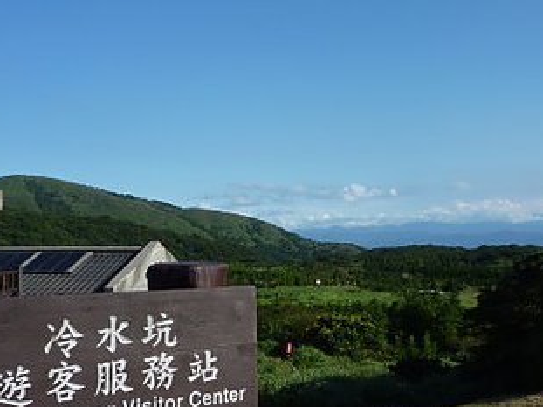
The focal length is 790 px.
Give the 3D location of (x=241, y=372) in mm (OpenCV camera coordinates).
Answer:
(-215, 1221, 5682)

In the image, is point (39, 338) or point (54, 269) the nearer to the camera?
point (39, 338)

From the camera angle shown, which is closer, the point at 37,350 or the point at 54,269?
the point at 37,350

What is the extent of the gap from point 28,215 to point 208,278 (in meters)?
70.2

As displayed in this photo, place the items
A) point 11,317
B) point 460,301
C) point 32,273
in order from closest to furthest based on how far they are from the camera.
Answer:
point 11,317 < point 32,273 < point 460,301

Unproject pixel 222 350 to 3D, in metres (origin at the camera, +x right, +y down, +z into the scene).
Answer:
(-0.35, 1.05, 5.62)

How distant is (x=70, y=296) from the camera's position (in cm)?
514

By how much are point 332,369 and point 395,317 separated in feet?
40.2

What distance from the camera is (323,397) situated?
65.2 feet

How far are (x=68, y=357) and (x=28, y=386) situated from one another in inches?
11.8

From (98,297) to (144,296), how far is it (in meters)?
0.31

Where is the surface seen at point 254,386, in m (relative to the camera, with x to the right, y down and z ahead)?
(-0.13, 1.33, 5.72)

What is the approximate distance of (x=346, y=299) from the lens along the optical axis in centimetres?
4757

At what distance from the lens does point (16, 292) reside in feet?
54.5

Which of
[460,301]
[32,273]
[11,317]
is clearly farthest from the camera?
[460,301]

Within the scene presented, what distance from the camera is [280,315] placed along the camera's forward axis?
39658mm

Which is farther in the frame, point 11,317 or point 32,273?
point 32,273

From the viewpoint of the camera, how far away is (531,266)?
24.0 metres

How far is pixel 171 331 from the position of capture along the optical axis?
542cm

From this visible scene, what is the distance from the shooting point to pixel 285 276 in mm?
58833

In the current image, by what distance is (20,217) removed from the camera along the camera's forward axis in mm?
70063

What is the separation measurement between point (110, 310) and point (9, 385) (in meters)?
0.78

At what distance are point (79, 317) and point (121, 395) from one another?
0.60 meters
